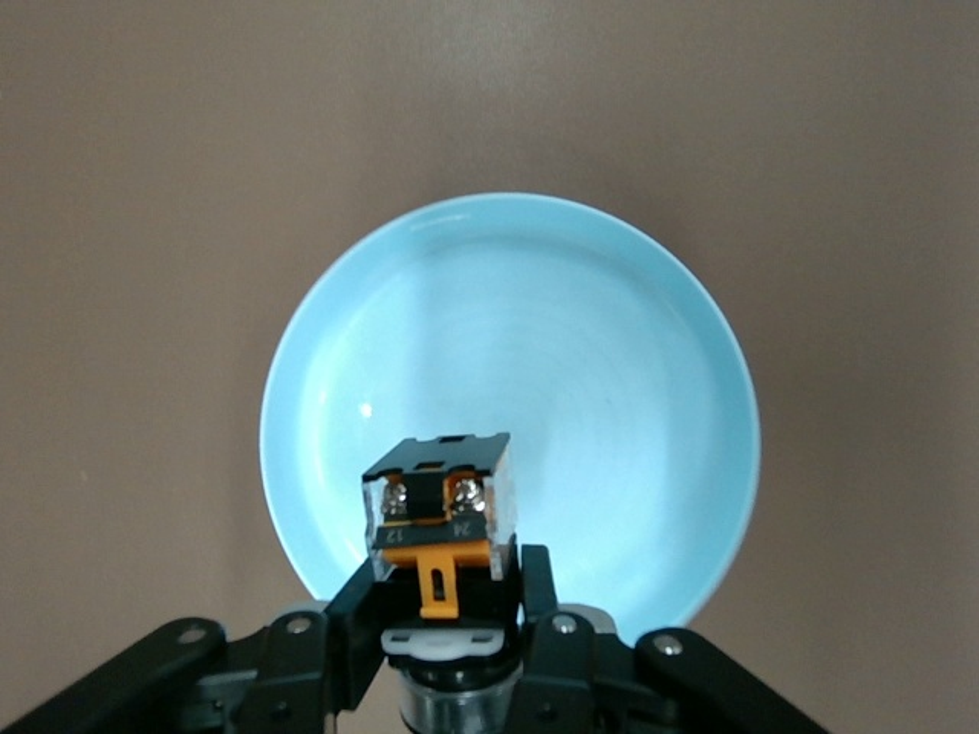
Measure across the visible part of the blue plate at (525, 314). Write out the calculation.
True span: about 18.4 cm
Edge pixels: (270, 374), (759, 443)
Span in pixels = sqrt((759 - 270)^2 + (443 - 374)^2) = 494 px
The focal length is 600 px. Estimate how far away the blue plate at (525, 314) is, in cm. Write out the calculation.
Distance from the camera = focal length * true span / span in pixels = 600 * 18.4 / 494 = 22.3 cm
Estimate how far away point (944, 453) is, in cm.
23.6
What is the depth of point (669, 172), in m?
0.241
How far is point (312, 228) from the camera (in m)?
0.245
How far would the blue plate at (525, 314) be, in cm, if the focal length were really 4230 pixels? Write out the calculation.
Distance from the camera = focal length * true span / span in pixels = 4230 * 18.4 / 494 = 157.6 cm
